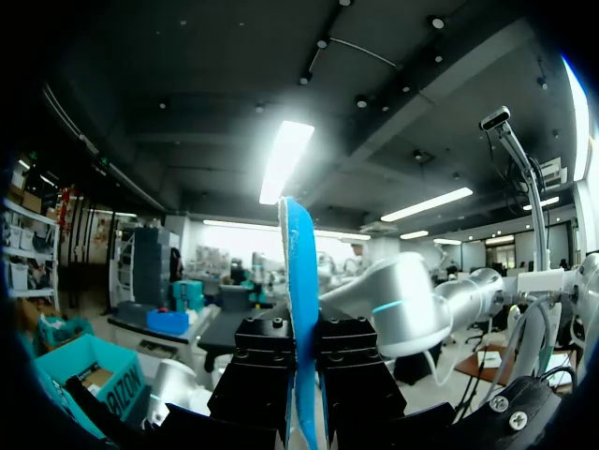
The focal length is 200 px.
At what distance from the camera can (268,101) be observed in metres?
2.06

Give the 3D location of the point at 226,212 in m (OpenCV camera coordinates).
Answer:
(-2.193, -0.504, 5.159)

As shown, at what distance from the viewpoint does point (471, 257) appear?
438.7 cm

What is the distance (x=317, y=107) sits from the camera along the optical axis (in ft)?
6.93

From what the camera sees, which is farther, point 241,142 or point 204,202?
point 204,202

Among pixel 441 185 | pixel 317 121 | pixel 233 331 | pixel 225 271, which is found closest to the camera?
pixel 233 331

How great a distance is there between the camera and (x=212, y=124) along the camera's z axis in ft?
7.83

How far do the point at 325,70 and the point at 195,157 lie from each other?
2.90m

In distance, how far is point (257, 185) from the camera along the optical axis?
430.0 cm

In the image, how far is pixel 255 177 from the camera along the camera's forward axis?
3976 mm

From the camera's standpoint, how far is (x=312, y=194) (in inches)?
157.58

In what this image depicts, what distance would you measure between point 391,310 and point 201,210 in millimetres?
5704

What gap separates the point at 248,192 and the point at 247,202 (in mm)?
646

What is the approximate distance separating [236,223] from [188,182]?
71.01 inches

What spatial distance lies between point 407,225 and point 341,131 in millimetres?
3929

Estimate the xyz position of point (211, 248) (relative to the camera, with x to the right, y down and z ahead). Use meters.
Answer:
(-2.669, 0.517, 5.148)

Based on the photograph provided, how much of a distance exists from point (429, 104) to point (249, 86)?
1945mm

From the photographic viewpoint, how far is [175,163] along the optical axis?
3420mm

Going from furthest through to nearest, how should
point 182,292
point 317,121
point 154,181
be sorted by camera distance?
point 154,181 → point 317,121 → point 182,292

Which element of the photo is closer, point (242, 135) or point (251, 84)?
point (251, 84)

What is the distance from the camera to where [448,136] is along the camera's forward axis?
6.682 ft

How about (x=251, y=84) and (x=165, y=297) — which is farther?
(x=251, y=84)

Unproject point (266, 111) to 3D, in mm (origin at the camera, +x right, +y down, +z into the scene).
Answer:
(-513, -1563, 2222)
